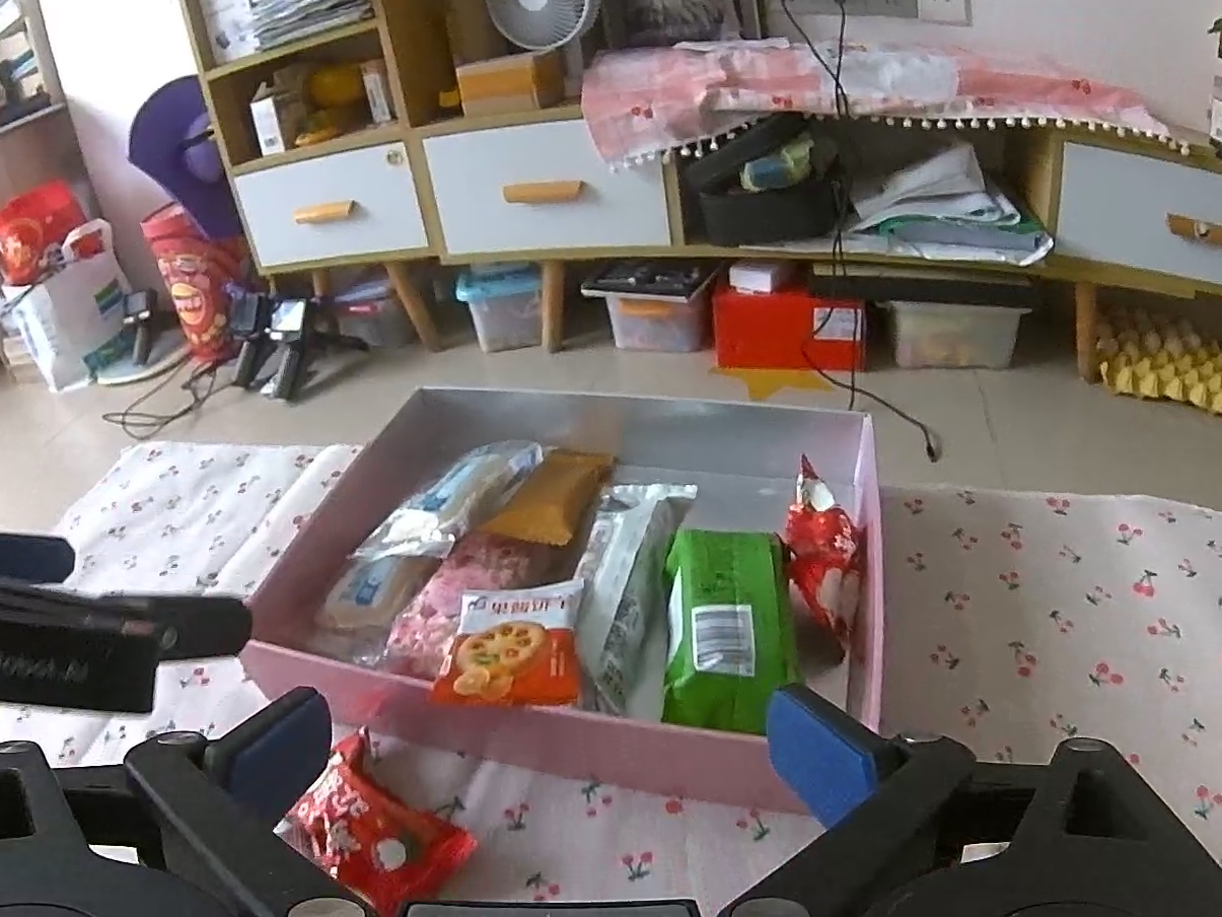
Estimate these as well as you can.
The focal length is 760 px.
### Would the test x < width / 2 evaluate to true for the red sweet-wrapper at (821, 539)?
no

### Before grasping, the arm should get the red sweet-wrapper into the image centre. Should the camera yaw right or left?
right

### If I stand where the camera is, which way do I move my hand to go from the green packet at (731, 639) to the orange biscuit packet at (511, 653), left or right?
left

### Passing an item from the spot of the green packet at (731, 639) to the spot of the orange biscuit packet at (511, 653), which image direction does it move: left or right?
left

